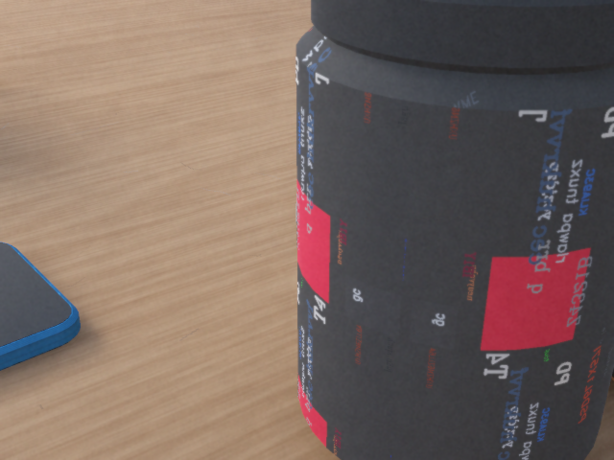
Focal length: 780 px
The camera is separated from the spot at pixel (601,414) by 20.1 centimeters.
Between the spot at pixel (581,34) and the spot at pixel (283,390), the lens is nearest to the spot at pixel (581,34).
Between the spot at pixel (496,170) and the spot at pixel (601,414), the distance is 8.8 centimeters.
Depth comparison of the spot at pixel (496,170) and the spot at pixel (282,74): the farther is the spot at pixel (282,74).
